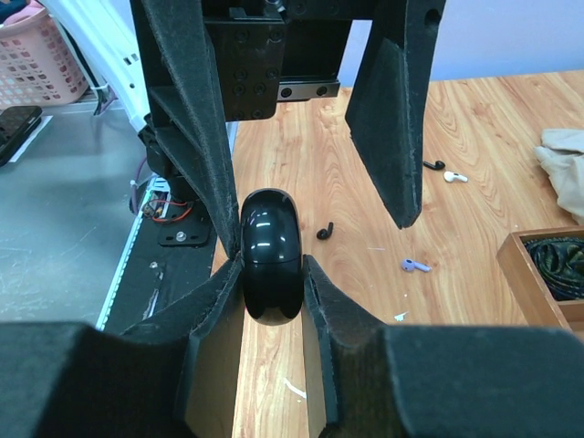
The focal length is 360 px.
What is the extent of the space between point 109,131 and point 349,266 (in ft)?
1.737

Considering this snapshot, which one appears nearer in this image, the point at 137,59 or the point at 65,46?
the point at 137,59

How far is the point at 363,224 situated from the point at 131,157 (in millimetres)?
416

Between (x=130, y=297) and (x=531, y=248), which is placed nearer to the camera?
(x=531, y=248)

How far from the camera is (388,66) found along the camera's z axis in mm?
144

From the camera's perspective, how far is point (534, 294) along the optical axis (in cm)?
35.9

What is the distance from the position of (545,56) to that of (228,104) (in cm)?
76.5

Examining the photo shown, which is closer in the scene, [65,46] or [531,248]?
[531,248]

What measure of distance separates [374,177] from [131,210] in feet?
1.507

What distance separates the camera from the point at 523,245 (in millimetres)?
380

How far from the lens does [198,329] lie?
0.074m

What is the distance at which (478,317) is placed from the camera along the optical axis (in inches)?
15.13

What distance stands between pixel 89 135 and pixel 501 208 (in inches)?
28.00

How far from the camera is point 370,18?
6.08 inches

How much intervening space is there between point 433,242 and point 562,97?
0.417 meters

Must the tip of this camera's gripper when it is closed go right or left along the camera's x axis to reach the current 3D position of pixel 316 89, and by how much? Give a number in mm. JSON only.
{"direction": "right", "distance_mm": 20}

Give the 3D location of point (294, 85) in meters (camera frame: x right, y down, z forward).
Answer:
(0.003, -0.067, 0.180)

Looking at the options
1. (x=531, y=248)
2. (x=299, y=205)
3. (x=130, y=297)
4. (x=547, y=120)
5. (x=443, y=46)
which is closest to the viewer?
(x=531, y=248)

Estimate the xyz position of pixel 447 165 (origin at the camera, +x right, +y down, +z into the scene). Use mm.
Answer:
(240, -78, 537)

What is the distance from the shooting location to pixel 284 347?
0.384 metres

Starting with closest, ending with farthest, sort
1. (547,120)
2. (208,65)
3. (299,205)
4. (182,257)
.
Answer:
1. (208,65)
2. (182,257)
3. (299,205)
4. (547,120)

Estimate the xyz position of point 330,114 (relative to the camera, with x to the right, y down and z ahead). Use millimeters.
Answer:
(76, -186, 648)

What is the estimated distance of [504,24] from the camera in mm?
631

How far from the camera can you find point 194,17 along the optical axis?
0.365ft

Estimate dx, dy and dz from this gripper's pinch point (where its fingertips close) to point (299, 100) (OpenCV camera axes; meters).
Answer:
(0.012, -0.081, 0.039)

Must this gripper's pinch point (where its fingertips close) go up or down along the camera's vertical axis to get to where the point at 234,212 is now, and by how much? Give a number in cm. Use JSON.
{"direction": "up", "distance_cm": 2.1}

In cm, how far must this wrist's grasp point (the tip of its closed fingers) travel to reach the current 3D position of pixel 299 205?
36.6
